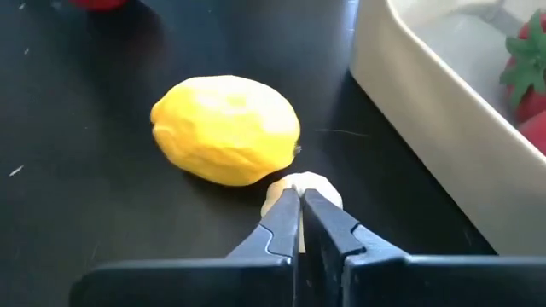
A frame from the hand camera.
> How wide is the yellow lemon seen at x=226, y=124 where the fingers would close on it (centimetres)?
4.7
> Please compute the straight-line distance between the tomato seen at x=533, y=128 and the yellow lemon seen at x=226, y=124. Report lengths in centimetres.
12.9
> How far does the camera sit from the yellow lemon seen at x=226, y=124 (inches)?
4.3
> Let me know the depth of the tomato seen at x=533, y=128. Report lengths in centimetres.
11.7
